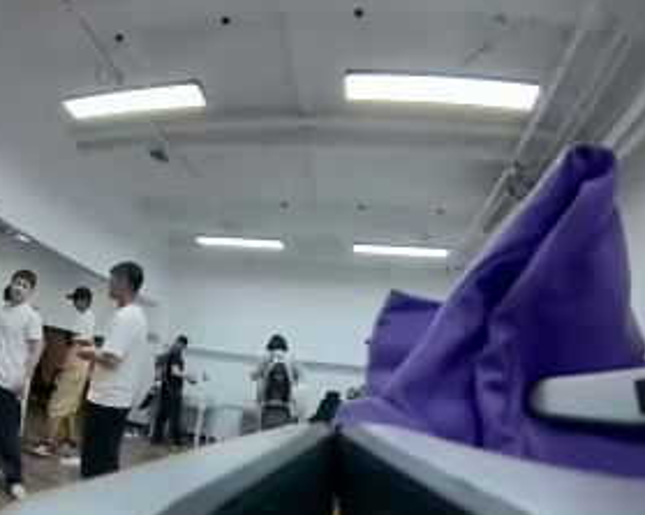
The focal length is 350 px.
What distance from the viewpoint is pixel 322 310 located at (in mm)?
5114

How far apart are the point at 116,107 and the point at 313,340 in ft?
12.713

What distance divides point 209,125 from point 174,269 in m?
3.063

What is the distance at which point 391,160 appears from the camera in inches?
140.50

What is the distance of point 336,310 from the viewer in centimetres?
509.4

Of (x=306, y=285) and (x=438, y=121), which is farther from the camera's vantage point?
(x=306, y=285)

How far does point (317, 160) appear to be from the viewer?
3.689 m

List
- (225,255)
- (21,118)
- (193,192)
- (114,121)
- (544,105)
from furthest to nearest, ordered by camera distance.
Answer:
(225,255)
(193,192)
(114,121)
(21,118)
(544,105)

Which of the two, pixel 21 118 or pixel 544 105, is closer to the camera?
pixel 544 105

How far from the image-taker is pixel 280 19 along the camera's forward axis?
2.325m

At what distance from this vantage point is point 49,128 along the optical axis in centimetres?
308.1

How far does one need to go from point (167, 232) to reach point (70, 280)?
172.6cm

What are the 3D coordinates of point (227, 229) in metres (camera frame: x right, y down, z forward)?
(-1.371, -0.400, 4.929)

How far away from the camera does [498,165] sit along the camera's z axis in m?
3.401

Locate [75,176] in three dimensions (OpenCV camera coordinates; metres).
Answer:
(-2.948, -0.954, 3.587)

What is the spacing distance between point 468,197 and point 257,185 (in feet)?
8.463

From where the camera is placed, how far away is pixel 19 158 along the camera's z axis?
2.768m

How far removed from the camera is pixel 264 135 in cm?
325.9

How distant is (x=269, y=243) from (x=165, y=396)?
8.244 ft

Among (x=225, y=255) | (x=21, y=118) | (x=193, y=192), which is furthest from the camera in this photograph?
(x=225, y=255)

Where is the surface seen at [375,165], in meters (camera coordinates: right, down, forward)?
(0.575, -0.999, 3.658)

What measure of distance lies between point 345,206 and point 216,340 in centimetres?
279.6

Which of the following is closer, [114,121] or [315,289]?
[114,121]
